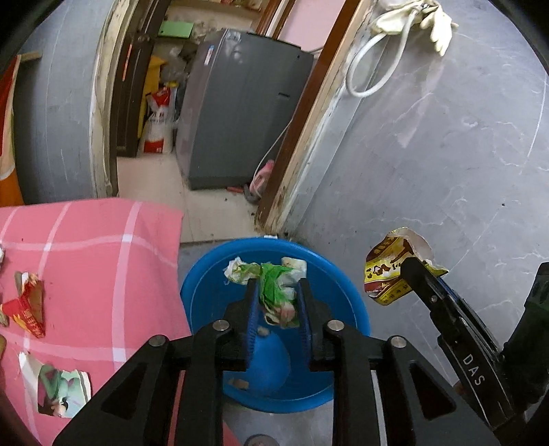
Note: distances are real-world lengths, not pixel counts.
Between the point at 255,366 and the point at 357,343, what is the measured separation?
1.480ft

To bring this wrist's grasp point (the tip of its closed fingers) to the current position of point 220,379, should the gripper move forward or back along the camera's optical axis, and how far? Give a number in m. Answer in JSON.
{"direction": "back", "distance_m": 0.079}

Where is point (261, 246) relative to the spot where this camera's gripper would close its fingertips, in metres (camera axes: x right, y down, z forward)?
(-0.023, -0.009, 0.220)

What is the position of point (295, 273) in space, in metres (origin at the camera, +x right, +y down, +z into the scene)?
(0.011, 0.025, 0.120)

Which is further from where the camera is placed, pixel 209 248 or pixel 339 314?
pixel 209 248

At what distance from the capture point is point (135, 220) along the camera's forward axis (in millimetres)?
177

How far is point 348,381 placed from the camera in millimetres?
46

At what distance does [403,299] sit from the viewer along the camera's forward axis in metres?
0.555

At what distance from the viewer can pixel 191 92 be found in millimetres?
894

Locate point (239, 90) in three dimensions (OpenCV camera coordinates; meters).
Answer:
(-0.164, -0.631, 0.784)

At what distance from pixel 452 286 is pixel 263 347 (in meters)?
0.538

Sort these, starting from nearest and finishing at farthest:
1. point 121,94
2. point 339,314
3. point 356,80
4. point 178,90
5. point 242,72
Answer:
point 339,314, point 356,80, point 242,72, point 121,94, point 178,90

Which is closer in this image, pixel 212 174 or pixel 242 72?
pixel 242 72

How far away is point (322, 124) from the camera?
0.677 meters

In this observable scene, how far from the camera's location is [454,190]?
1.335 ft

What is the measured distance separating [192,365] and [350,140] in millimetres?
819

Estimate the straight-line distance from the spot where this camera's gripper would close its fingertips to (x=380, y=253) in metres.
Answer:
0.094

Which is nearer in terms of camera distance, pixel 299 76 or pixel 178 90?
pixel 299 76

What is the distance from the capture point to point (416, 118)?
1.537 ft

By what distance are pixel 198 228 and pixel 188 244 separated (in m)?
0.108

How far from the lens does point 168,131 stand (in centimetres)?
120.9

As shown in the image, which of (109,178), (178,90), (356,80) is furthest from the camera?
(178,90)

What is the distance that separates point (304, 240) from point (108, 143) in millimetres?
889

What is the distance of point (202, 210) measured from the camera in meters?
0.988

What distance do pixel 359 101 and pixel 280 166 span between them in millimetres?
422

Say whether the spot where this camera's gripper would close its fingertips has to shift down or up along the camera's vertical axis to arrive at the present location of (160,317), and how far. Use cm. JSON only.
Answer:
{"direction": "down", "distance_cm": 2.9}

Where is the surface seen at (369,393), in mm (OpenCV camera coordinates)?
(26, 44, 41)
